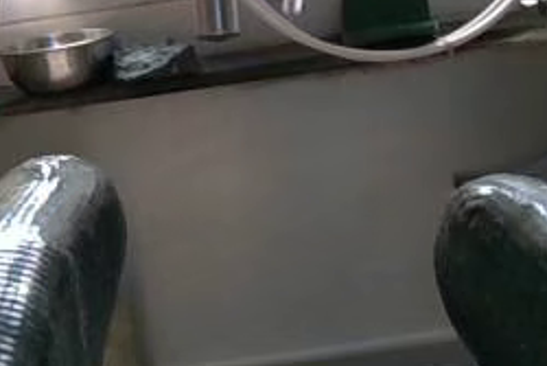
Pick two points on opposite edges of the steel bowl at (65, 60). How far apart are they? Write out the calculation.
Actual span ≈ 7.0 cm
Endpoints: (8, 70), (111, 53)
Span in the image = √((111 - 8)² + (70 - 53)²) = 104 px
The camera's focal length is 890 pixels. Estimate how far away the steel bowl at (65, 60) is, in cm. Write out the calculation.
Depth = focal length · actual span / span in the image = 890 · 7.0 / 104 = 59.9 cm
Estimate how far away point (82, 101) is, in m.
0.59
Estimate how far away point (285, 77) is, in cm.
58.7
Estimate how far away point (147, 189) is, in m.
0.61
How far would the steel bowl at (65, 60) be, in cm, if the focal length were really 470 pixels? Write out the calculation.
Depth = focal length · actual span / span in the image = 470 · 7.0 / 104 = 31.6 cm
